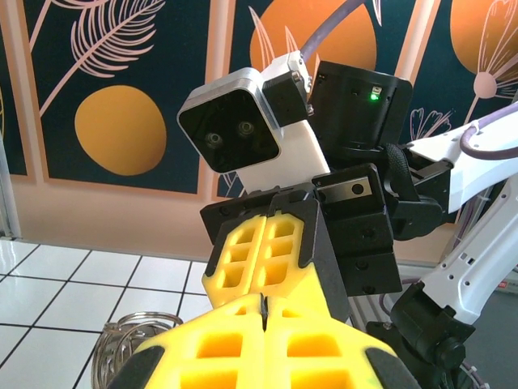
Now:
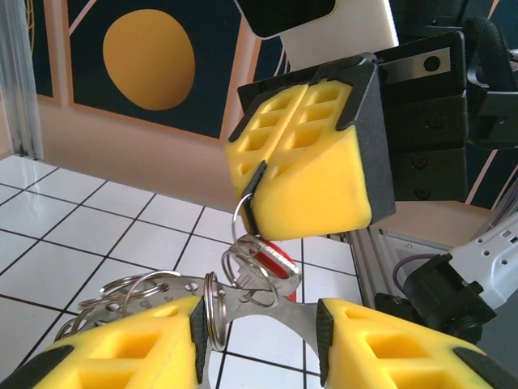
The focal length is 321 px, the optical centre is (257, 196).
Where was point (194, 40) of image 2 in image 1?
[162, 108]
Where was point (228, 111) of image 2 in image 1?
[202, 169]
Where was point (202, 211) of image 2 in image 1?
[190, 267]
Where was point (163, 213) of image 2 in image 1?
[152, 275]
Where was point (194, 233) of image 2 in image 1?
[186, 292]
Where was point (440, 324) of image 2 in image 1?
[428, 350]
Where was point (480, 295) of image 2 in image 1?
[454, 317]
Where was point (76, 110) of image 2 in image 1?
[52, 185]
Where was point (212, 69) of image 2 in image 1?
[182, 131]
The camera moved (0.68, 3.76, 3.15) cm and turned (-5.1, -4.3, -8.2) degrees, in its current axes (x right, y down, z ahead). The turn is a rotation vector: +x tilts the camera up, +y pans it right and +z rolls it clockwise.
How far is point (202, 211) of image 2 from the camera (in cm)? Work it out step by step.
Same point in image 1: (190, 267)
Lens distortion: small
Without the rotation = (190, 267) rotated by (5.1, 4.3, 8.2) degrees = (208, 229)
Disparity in y = 229 - 211 = 18 px
Pixels from centre = 229 - 196 = 33 px
Depth = (focal length * move down - pixels from centre * move ahead) / disparity = (321 * 3.76 - 33 * 3.15) / 18 = (1206.96 - 103.95) / 18 = 1103.01 / 18 = 61.3 cm
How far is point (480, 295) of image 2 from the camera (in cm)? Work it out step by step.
Same point in image 1: (454, 317)
Lens distortion: small
Without the rotation = (454, 317) rotated by (5.1, 4.3, 8.2) degrees = (463, 319)
Disparity in y = 319 - 295 = 24 px
Pixels from centre = 319 - 196 = 123 px
Depth = (focal length * move down - pixels from centre * move ahead) / disparity = (321 * 3.76 - 123 * 3.15) / 24 = (1206.96 - 387.45) / 24 = 819.51 / 24 = 34.1 cm
